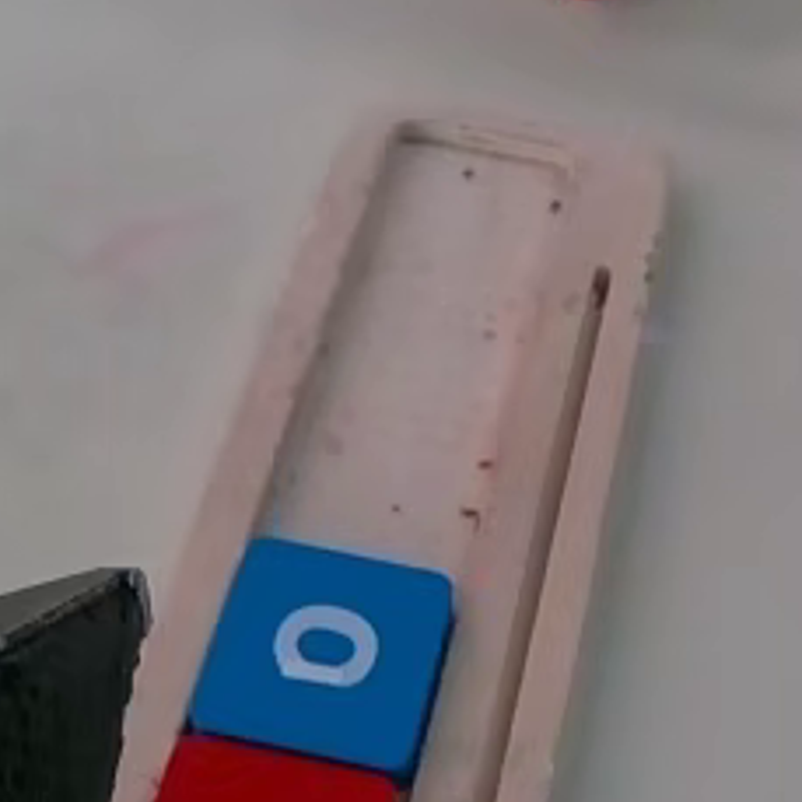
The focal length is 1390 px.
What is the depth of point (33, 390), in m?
0.217
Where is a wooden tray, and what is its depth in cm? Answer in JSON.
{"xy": [439, 386], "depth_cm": 22.1}
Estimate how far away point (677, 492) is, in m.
0.218
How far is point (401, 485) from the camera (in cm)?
21.0
